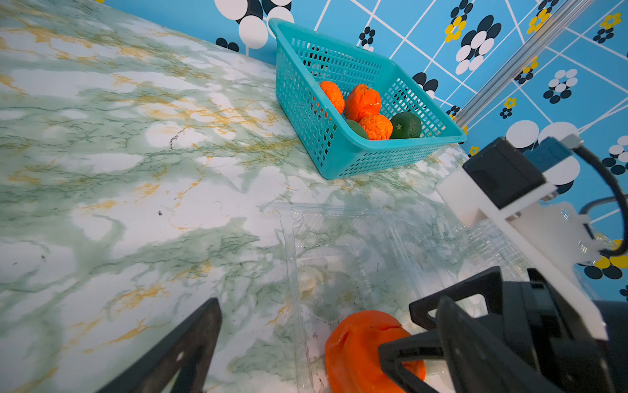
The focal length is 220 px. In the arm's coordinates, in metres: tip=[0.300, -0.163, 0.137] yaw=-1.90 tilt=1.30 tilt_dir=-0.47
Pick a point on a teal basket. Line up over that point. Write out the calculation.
Teal basket: at (315, 58)
Spot straight below the gripper: (252, 361)
Gap right in the picture: about -0.001 m
Gap up in the picture: about 0.427 m
Picture right, in the arm's axes = (cos(yaw), sin(yaw)) = (cos(-1.90), sin(-1.90)) = (-0.323, -0.946)
Picture up, in the arm's axes = (-sin(yaw), cos(yaw)) = (0.946, -0.323)
Move = gap right * picture right + gap up * picture up = -0.001 * (-0.323, -0.946) + 0.427 * (0.946, -0.323) = (0.404, -0.137) m
Goal = tip + move = (0.300, -0.163) + (0.404, -0.137) = (0.704, -0.300) m
Distance to move = sqrt(0.404^2 + (-0.137)^2) = 0.427 m
Lined up before the move (within 0.02 m)? 0.427 >= 0.02, so no
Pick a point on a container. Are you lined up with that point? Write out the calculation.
Container: at (365, 259)
Spot straight below the gripper: (252, 361)
Gap right in the picture: about 0.121 m
Gap up in the picture: about 0.107 m
Picture right, in the arm's axes = (cos(yaw), sin(yaw)) = (cos(-1.90), sin(-1.90)) = (-0.323, -0.946)
Picture up, in the arm's axes = (-sin(yaw), cos(yaw)) = (0.946, -0.323)
Move = gap right * picture right + gap up * picture up = 0.121 * (-0.323, -0.946) + 0.107 * (0.946, -0.323) = (0.062, -0.149) m
Goal = tip + move = (0.300, -0.163) + (0.062, -0.149) = (0.362, -0.312) m
Distance to move = sqrt(0.062^2 + (-0.149)^2) = 0.161 m
Lined up (within 0.02 m)? 0.161 >= 0.02, so no
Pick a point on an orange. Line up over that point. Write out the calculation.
Orange: at (363, 105)
Spot straight below the gripper: (252, 361)
Gap right in the picture: about 0.114 m
Gap up in the picture: about 0.380 m
Picture right, in the arm's axes = (cos(yaw), sin(yaw)) = (cos(-1.90), sin(-1.90)) = (-0.323, -0.946)
Picture up, in the arm's axes = (-sin(yaw), cos(yaw)) = (0.946, -0.323)
Move = gap right * picture right + gap up * picture up = 0.114 * (-0.323, -0.946) + 0.380 * (0.946, -0.323) = (0.323, -0.231) m
Goal = tip + move = (0.300, -0.163) + (0.323, -0.231) = (0.623, -0.394) m
Distance to move = sqrt(0.323^2 + (-0.231)^2) = 0.397 m
Lined up before the move (within 0.02 m)? 0.397 >= 0.02, so no
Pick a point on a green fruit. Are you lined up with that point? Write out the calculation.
Green fruit: at (406, 121)
Spot straight below the gripper: (252, 361)
Gap right in the picture: about 0.220 m
Gap up in the picture: about 0.390 m
Picture right, in the arm's axes = (cos(yaw), sin(yaw)) = (cos(-1.90), sin(-1.90)) = (-0.323, -0.946)
Picture up, in the arm's axes = (-sin(yaw), cos(yaw)) = (0.946, -0.323)
Move = gap right * picture right + gap up * picture up = 0.220 * (-0.323, -0.946) + 0.390 * (0.946, -0.323) = (0.298, -0.334) m
Goal = tip + move = (0.300, -0.163) + (0.298, -0.334) = (0.598, -0.497) m
Distance to move = sqrt(0.298^2 + (-0.334)^2) = 0.448 m
Lined up (within 0.02 m)? 0.448 >= 0.02, so no
